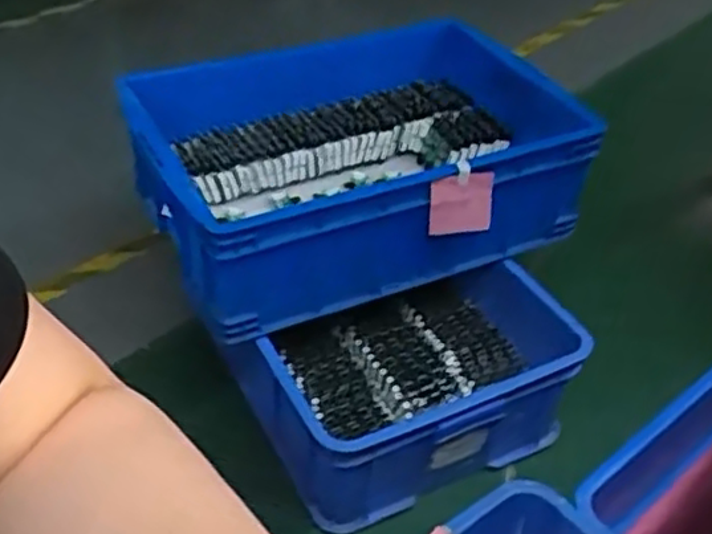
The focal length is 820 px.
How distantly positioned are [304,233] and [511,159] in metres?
0.333

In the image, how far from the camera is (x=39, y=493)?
24.7 cm

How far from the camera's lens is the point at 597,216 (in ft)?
4.346

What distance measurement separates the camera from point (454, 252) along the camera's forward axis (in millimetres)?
1190

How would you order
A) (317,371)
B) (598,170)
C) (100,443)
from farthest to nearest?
1. (598,170)
2. (317,371)
3. (100,443)

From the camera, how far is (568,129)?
4.039 feet

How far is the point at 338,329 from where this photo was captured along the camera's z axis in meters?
1.281

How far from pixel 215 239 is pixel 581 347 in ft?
1.661

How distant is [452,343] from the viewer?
1.266 meters

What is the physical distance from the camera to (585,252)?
1338 mm

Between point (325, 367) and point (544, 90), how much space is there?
0.613 meters

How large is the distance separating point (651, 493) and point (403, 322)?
434 millimetres

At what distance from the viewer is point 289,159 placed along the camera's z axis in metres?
1.334

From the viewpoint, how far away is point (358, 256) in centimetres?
114.0

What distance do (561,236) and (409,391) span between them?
1.179ft

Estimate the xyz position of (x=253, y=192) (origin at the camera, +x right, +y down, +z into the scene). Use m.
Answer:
(-0.162, -0.118, 1.307)

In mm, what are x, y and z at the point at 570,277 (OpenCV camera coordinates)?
(350, 17, 1344)

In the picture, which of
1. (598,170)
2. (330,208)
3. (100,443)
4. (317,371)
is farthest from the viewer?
(598,170)

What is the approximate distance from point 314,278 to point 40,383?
0.869 metres

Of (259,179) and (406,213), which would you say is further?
(259,179)

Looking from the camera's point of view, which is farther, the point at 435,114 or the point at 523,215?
the point at 435,114

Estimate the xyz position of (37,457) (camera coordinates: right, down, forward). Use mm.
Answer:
(-99, 59, 253)

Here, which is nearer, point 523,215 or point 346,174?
point 523,215
